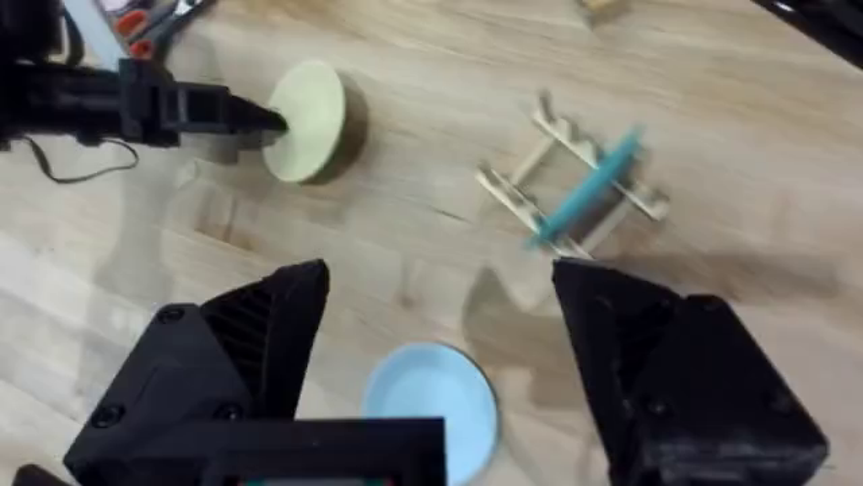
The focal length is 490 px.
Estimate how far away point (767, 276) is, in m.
0.36
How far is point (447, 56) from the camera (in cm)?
44.9
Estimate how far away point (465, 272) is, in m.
0.42
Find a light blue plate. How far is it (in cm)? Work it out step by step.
Location: (426, 384)
Endpoints: (384, 360), (493, 449)
Span in the image = √((493 − 384)² + (449 − 360)²) = 141 px
Real span ≈ 11.3 cm
Depth = focal length × real span ÷ span in the image = 490 × 11.3 ÷ 141 = 39.3 cm
